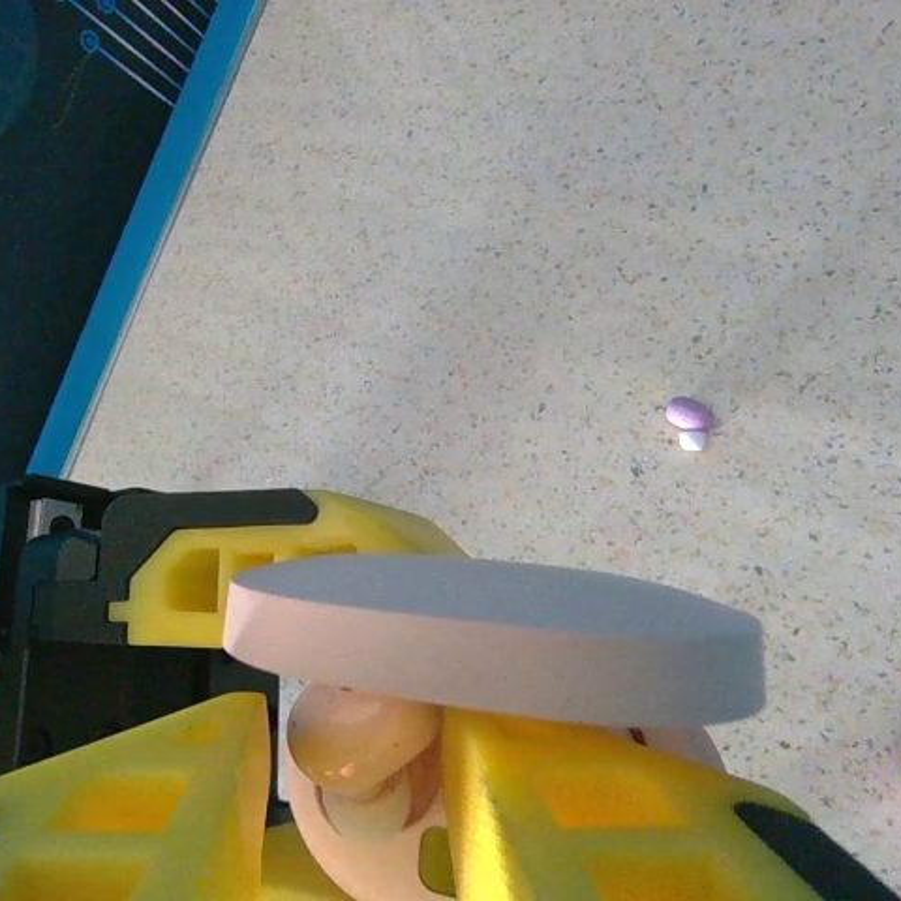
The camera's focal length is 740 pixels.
**Figure out the distance from the fingertips to the open lid.**
0.036 m

**What's the approach-axis offset to the purple earbud from the fingertips?**
0.258 m

**do i go right to grab the purple earbud? Yes or no?**
yes

